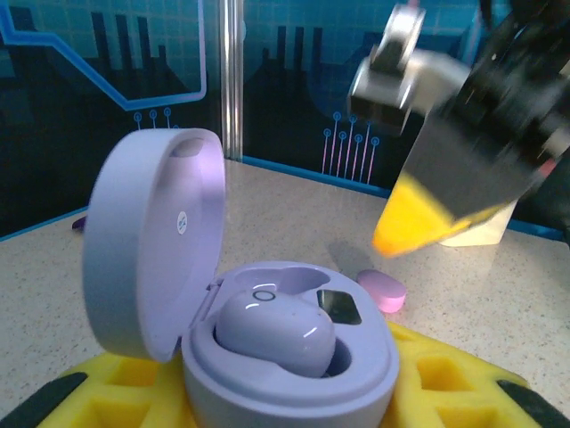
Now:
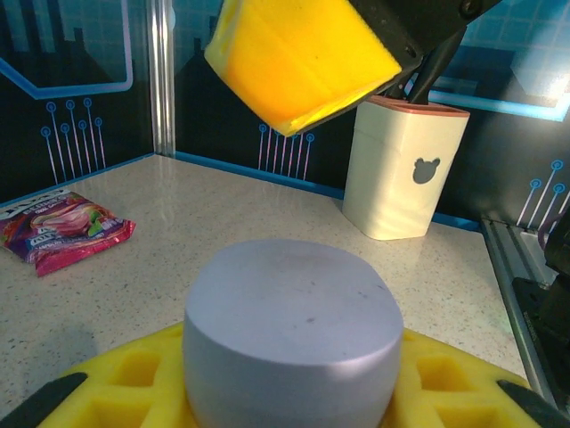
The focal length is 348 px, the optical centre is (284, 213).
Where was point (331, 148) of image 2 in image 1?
[397, 152]
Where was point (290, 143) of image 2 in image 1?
[355, 147]
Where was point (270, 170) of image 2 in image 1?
[333, 174]
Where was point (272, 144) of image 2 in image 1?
[337, 148]
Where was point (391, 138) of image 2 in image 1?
hidden
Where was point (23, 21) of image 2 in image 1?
[119, 44]
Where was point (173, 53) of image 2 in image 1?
[242, 64]
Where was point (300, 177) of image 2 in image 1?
[364, 181]
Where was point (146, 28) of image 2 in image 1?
[219, 41]
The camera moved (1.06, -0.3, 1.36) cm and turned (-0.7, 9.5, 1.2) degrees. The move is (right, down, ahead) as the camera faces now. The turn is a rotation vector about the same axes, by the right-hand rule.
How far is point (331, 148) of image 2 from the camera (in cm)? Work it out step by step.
Same point in image 1: (397, 152)
Lens distortion: small
With the camera's turn undone = (397, 152) rotated by (0.7, -9.5, -1.2) degrees = (335, 148)
Parallax in x = 335 - 331 = 4 px, too small to triangulate
Estimated depth ~ 72.5 cm
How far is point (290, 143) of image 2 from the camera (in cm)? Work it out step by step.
Same point in image 1: (355, 147)
Lens distortion: small
With the camera's turn undone = (355, 147) rotated by (0.7, -9.5, -1.2) degrees = (295, 143)
Parallax in x = 295 - 290 = 5 px, too small to triangulate
Estimated depth ~ 75.5 cm
